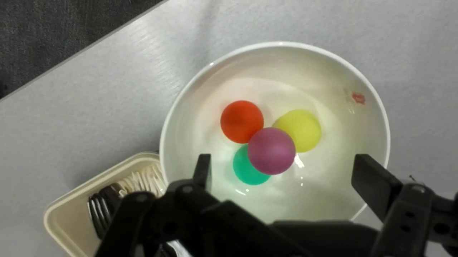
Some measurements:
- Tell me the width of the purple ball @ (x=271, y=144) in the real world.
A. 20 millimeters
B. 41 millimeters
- B
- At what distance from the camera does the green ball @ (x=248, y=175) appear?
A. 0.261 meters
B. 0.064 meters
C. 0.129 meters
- A
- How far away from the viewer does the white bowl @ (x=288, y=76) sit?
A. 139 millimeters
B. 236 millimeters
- B
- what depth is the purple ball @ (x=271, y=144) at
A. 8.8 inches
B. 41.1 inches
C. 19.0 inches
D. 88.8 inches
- A
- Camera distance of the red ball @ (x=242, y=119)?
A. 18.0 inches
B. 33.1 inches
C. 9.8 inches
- C
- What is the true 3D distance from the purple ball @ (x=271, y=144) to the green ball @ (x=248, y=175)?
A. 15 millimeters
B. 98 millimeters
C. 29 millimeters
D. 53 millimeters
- D
